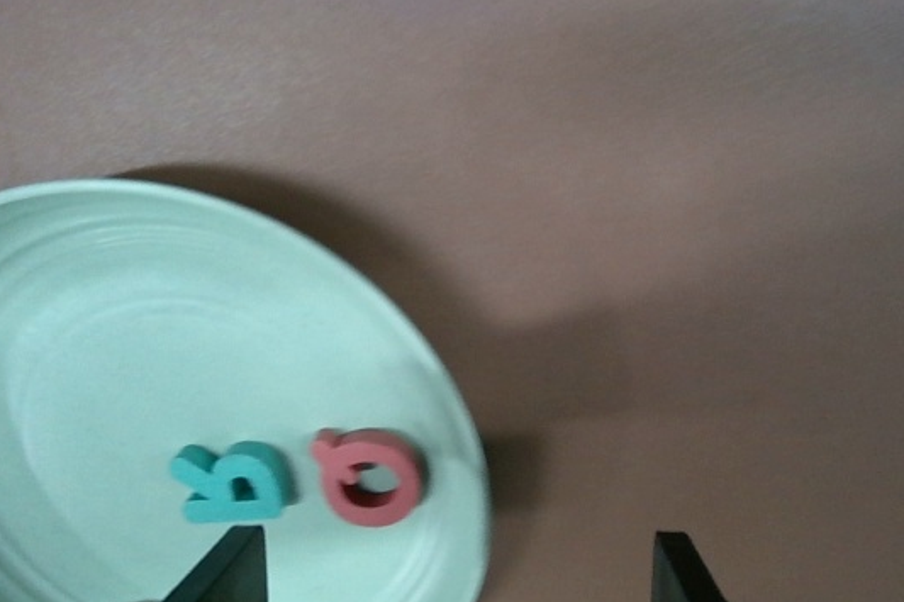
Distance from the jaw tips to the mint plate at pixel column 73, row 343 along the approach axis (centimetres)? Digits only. 4.7
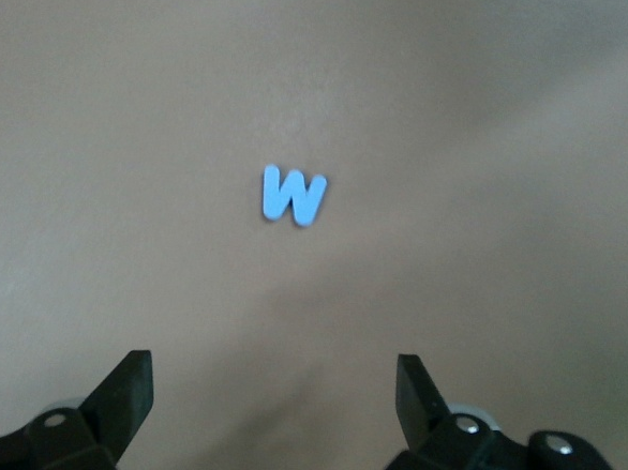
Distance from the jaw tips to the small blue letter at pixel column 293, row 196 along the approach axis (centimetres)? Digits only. 9.2
